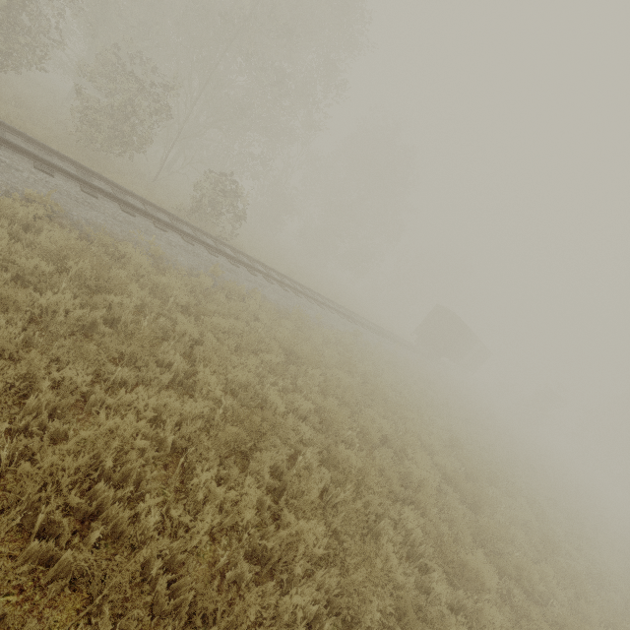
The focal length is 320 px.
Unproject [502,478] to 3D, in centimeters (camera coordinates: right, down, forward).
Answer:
(766, 670, 1288)

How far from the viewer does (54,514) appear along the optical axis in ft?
8.84

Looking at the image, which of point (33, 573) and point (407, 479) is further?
point (407, 479)

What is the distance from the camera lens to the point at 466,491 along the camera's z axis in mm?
8805

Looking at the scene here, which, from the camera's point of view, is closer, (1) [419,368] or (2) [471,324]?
(1) [419,368]

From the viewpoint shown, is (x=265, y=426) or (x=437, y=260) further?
(x=437, y=260)

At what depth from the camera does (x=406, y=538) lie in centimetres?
584

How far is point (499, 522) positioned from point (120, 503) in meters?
9.75

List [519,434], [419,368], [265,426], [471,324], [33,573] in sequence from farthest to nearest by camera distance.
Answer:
[471,324] → [519,434] → [419,368] → [265,426] → [33,573]

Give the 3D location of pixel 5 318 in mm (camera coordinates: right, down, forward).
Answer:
(-4046, 45, 4117)

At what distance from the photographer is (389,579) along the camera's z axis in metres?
4.66

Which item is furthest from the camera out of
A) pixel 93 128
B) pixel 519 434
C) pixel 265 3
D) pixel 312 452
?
pixel 519 434

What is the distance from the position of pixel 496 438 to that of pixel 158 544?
2185 centimetres

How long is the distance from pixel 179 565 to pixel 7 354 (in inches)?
115

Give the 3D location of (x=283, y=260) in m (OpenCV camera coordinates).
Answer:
(-2.49, -4.40, 25.34)

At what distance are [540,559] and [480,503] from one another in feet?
6.79

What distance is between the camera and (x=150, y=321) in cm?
641

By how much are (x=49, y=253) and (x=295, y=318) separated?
301 inches

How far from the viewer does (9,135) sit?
834 cm

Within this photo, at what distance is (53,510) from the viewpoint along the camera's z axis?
9.23 feet
